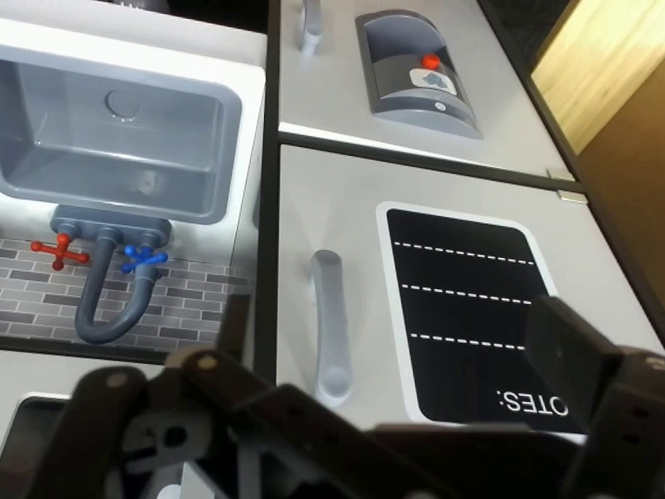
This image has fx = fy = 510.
(1) How far away does the handle at x=332, y=326 sit from the point where this was shot? A rough figure will do.
Solution: 279mm
